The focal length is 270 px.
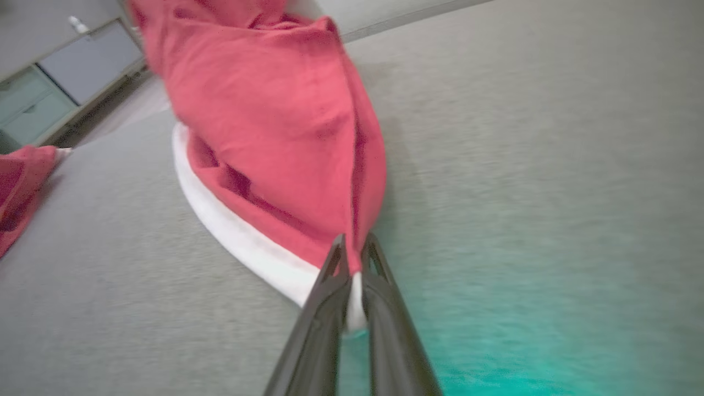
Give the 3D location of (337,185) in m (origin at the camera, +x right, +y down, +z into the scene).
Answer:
(-0.006, -0.013, 0.104)

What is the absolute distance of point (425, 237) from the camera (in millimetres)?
107

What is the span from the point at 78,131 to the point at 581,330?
2.97 metres

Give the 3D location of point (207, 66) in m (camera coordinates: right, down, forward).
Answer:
(-0.073, -0.077, 0.134)

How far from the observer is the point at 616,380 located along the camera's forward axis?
7.0cm

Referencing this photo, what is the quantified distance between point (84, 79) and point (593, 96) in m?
2.82

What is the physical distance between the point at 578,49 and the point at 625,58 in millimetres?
25

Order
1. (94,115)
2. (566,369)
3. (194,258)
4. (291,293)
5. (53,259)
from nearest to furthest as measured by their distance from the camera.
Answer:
(566,369)
(291,293)
(194,258)
(53,259)
(94,115)

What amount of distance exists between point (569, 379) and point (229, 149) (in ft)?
0.48

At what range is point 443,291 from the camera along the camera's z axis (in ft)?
0.31

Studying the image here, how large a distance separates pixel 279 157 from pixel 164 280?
0.09 meters

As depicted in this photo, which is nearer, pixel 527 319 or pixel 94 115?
pixel 527 319

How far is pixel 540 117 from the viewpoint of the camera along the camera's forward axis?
128 millimetres

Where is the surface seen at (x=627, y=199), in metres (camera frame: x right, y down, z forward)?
(0.100, -0.008, 0.095)

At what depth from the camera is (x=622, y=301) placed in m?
0.08

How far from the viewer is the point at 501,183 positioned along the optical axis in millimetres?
112

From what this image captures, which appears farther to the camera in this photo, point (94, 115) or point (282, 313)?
point (94, 115)

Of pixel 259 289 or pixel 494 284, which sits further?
pixel 259 289

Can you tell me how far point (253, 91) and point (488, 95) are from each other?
0.12 m

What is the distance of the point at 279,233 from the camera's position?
11.3cm

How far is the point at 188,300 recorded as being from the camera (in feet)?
0.40

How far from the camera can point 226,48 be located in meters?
0.13

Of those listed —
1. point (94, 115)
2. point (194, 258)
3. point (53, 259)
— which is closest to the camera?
point (194, 258)
